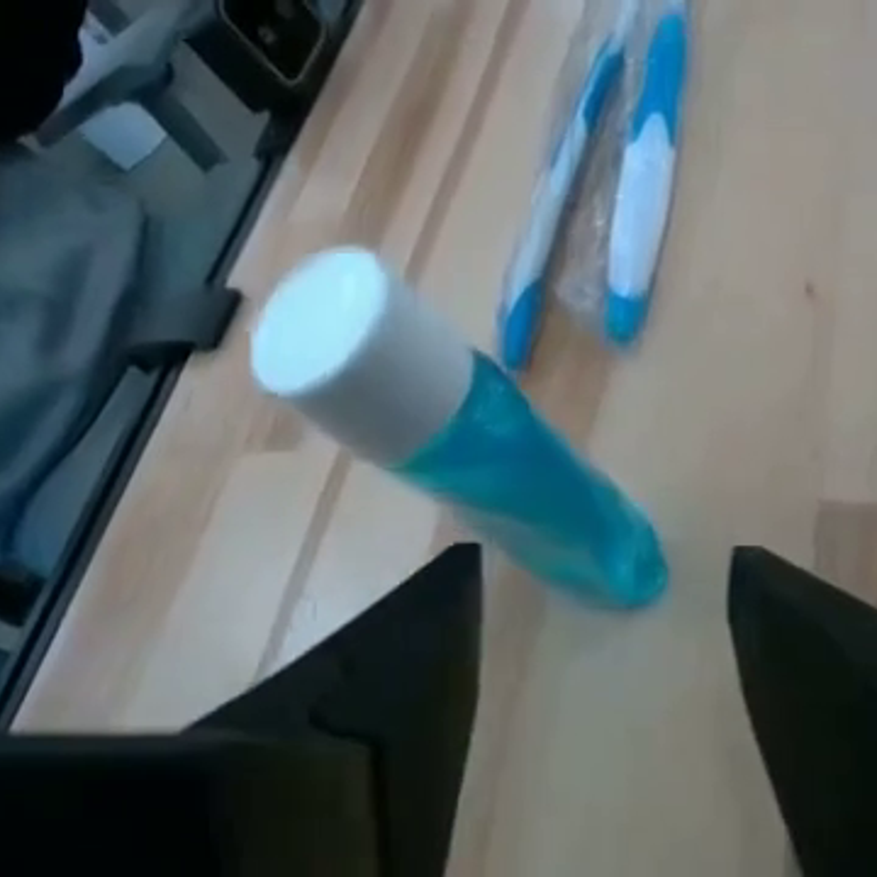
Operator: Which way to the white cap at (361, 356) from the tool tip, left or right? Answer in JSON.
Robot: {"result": "left"}
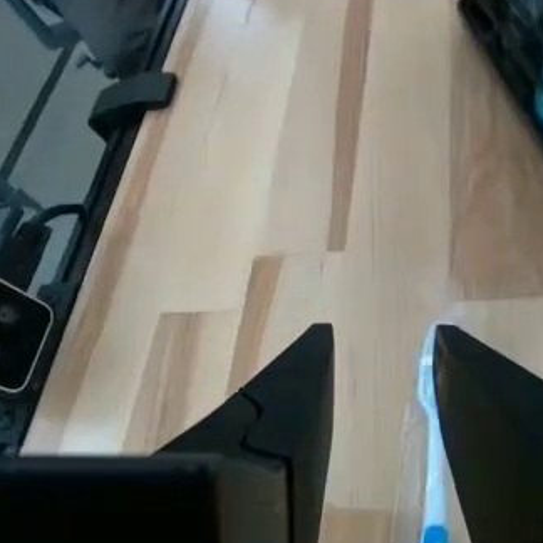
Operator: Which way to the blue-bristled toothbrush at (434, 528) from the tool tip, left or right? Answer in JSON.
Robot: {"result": "right"}
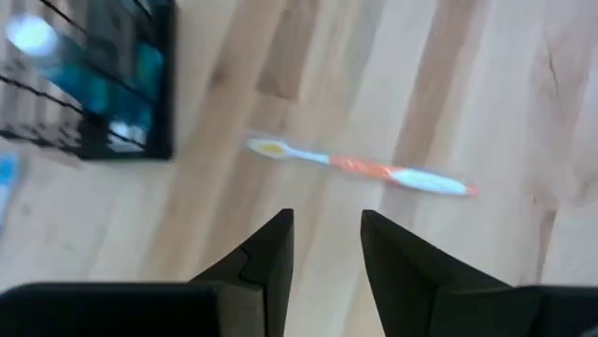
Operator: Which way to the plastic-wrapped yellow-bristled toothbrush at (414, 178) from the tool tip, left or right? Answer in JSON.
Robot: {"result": "right"}
